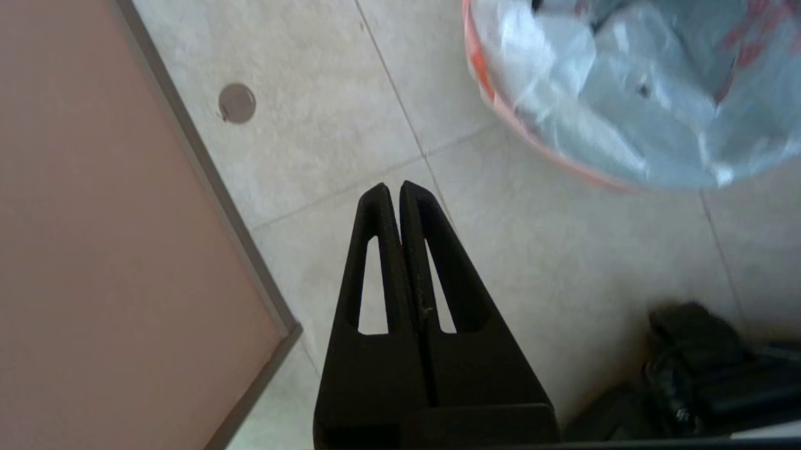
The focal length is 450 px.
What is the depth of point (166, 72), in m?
0.68
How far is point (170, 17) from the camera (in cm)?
66.5
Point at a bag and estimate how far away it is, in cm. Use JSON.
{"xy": [608, 67], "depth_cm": 33.7}
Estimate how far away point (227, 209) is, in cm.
69.9
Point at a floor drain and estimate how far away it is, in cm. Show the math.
Pixel: (237, 103)
Edge pixels: (237, 82), (237, 123)
Apparent size = 123 − 82 = 41 px
Physical size ≈ 6.1 cm
Depth = focal length × physical size ÷ apparent size = 450 × 6.1 ÷ 41 = 67.0 cm
